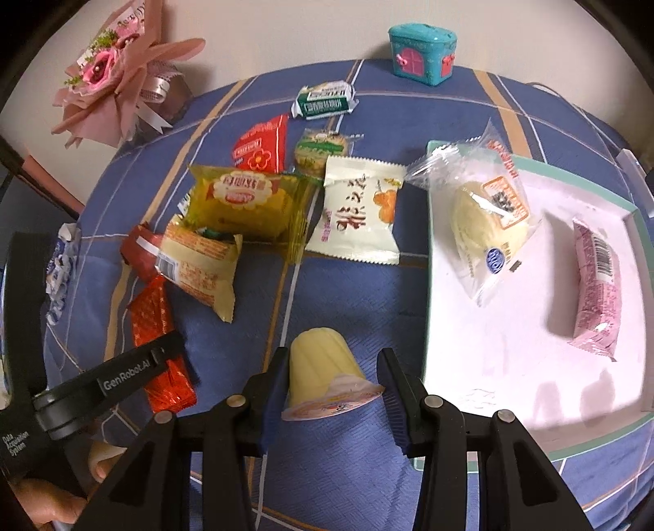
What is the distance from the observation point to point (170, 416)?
6.2 centimetres

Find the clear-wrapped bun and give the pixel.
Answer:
[487, 221]

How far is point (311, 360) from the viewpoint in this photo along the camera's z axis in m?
0.101

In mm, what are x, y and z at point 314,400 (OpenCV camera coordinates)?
(-6, 42, 88)

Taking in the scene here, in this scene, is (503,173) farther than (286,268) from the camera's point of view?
No

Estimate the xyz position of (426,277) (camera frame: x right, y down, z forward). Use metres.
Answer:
(0.066, -0.007, 0.165)

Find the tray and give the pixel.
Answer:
[429, 286]

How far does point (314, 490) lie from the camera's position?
13.1 cm

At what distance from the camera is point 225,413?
2.60 inches

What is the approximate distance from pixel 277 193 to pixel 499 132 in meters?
0.248

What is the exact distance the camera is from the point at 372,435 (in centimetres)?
13.9

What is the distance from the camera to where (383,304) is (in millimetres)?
166

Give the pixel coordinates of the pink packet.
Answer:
[597,294]

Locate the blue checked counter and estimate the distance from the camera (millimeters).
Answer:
[348,294], 173 millimeters

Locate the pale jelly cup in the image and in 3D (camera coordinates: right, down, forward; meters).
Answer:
(327, 372), at (-0.001, 0.033, 0.095)

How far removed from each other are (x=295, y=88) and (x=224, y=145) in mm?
143

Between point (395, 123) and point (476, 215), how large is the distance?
0.161m

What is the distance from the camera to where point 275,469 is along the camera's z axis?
0.462 ft

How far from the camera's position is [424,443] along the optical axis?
6.1cm

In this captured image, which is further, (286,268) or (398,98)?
(398,98)

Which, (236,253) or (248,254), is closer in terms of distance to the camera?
(236,253)
